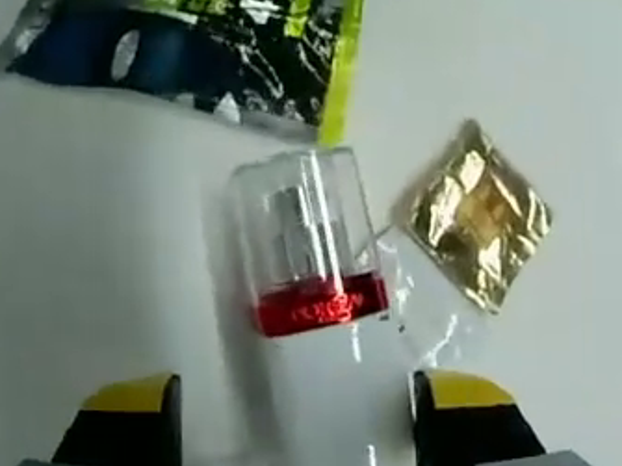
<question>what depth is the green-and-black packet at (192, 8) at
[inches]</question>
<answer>About 5.6 in</answer>
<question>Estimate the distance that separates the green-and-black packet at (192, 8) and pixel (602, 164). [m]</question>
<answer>About 0.235 m</answer>
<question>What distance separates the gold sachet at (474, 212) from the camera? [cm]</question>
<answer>About 15.8 cm</answer>
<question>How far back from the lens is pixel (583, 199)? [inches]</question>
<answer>About 7.0 in</answer>
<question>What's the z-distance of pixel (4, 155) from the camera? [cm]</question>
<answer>About 12.2 cm</answer>
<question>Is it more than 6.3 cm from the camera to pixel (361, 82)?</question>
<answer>Yes</answer>
